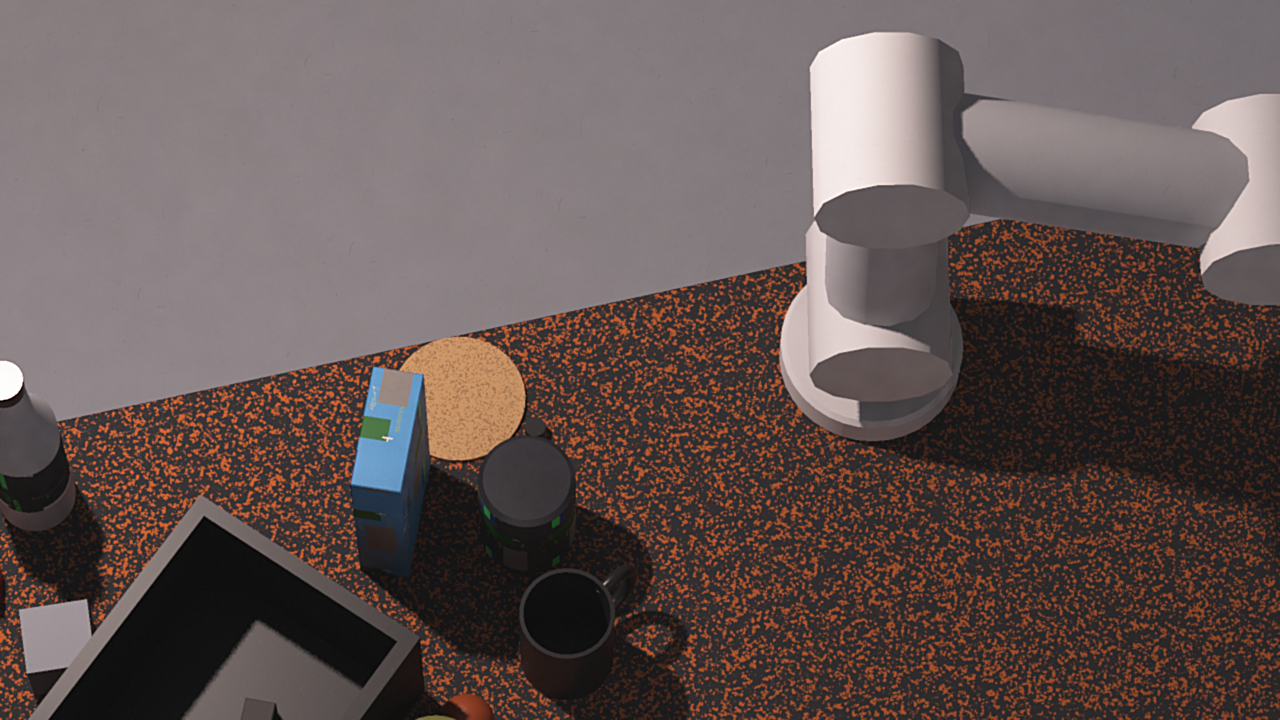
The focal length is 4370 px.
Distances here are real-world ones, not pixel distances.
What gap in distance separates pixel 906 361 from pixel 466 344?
1.200 feet

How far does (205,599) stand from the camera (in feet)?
11.003

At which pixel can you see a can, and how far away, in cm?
(527, 504), 327.4 cm

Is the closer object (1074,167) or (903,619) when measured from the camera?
(1074,167)

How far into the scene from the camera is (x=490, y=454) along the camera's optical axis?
3.290 meters

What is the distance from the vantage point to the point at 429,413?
134.47 inches

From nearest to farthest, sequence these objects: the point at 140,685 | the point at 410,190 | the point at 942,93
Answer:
1. the point at 942,93
2. the point at 140,685
3. the point at 410,190

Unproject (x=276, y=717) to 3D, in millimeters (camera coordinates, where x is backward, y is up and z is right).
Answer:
(-3316, -271, -276)

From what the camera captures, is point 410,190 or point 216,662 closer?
point 216,662

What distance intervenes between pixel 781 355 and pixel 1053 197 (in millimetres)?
406

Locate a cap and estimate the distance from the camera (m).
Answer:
(535, 427), 3.404 m

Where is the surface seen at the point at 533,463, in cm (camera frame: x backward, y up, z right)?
(-328.7, -7.8, -8.0)

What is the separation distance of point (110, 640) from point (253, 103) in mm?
1379

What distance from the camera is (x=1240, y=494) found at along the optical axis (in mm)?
3405

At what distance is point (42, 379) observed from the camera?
14.412 feet

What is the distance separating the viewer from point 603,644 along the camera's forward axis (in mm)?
3251

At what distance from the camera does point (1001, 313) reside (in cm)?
346.1

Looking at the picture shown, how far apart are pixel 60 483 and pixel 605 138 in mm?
1293

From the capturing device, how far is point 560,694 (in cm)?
331.9
